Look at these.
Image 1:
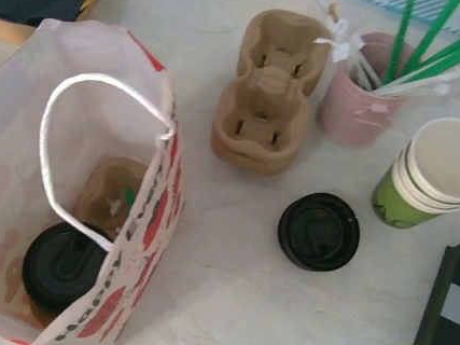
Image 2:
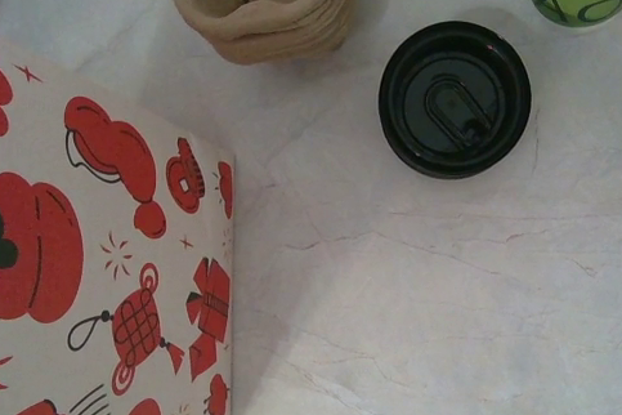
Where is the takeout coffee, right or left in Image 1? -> left
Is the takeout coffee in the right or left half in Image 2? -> right
